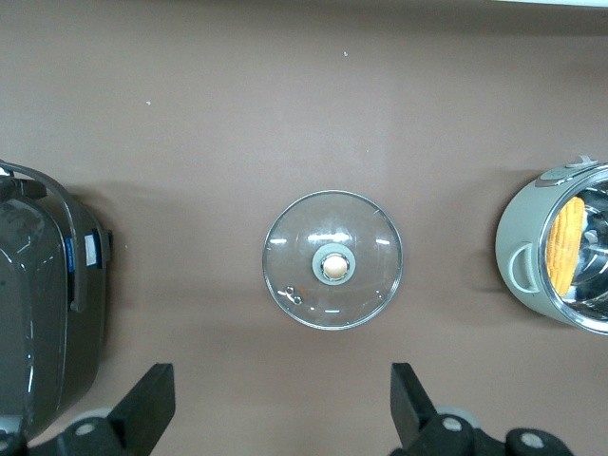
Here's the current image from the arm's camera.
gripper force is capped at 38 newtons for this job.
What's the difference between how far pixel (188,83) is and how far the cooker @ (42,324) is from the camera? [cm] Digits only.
15.5
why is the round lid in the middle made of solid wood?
it isn't wood, it's see-through glass with a thin shiny rim.
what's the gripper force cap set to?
38 newtons
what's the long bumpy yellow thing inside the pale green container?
looks like corn on the cob
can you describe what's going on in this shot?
a round glass lid lies in the middle of a plain brownish-grey surface, with a dark appliance at the left edge and a pale green pot-like cooker with something yellow in it at the right. two black gripper fingers reach in from the bottom.
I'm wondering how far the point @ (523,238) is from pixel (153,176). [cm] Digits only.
59.3
